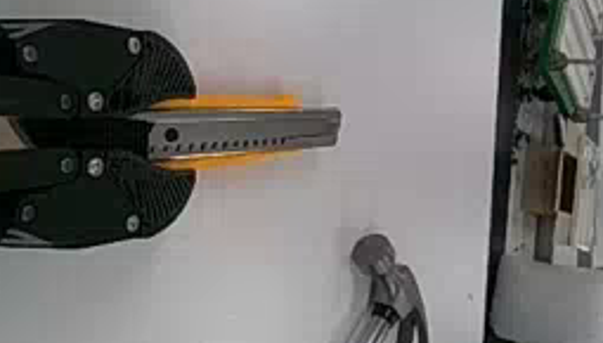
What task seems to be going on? Picking up a utility knife
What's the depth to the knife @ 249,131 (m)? From where the picture was taken, the knife @ 249,131 is about 0.23 m away.
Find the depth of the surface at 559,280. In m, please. The surface at 559,280 is at a depth of 2.11 m.
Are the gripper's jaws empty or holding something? Around or holding something
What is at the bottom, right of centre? It looks like the metal head of a hammer.
